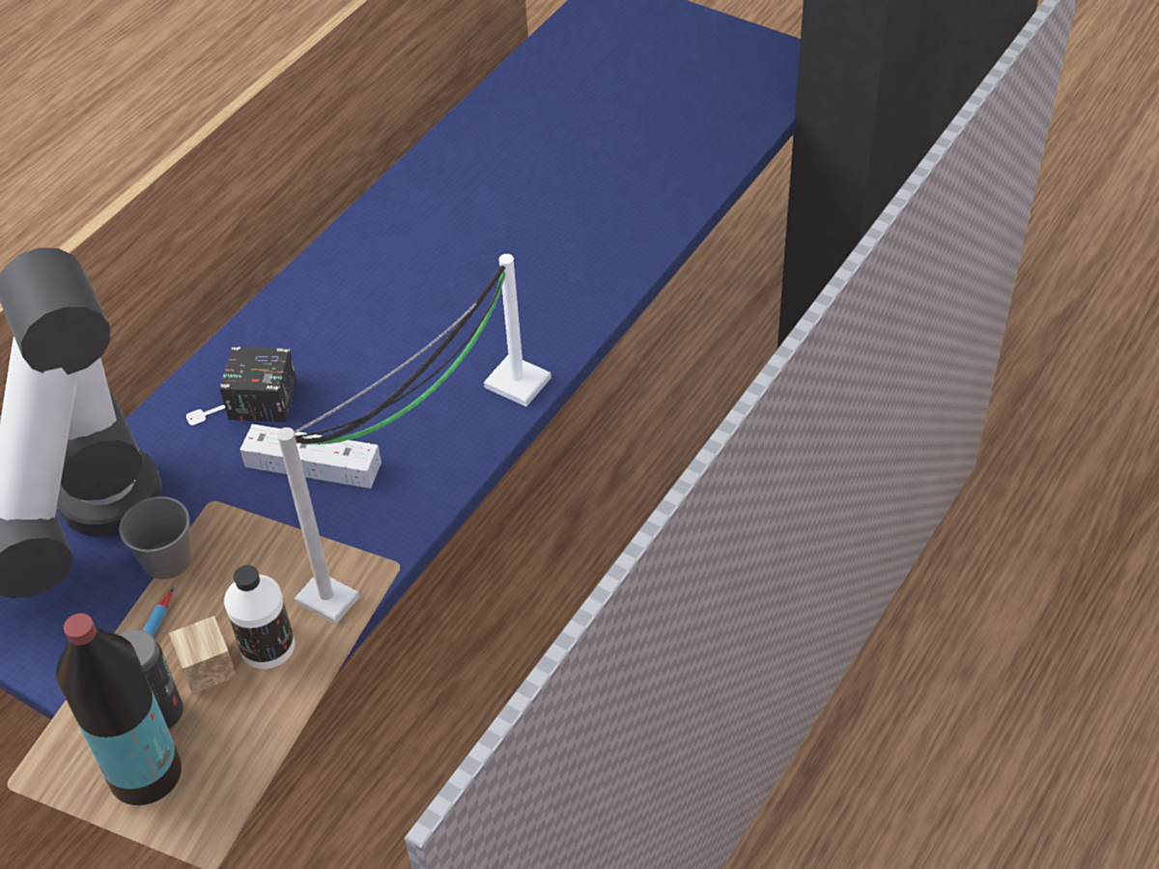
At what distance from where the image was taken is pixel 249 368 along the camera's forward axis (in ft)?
7.835

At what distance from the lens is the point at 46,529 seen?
211.2cm

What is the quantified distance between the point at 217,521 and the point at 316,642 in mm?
250

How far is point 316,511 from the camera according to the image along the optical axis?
230.2 centimetres

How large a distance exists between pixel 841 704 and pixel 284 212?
132.0 centimetres

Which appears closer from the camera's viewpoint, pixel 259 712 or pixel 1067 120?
pixel 259 712

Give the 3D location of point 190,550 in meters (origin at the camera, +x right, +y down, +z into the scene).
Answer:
(-0.510, 0.153, 2.243)

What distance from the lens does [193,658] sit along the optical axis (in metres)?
2.083

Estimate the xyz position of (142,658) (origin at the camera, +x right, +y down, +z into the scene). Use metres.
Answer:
(-0.508, 0.261, 1.985)

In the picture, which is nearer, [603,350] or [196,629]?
[196,629]

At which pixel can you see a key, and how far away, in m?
[200, 415], 2.418 m

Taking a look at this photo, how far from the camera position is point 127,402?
2.705 metres

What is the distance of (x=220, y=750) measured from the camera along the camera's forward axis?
2064 millimetres

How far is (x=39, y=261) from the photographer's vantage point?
6.729 ft

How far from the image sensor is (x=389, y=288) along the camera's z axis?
257.8 cm

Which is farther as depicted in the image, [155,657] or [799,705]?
[799,705]

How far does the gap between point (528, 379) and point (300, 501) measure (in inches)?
19.48

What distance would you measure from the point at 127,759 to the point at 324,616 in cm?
33.3
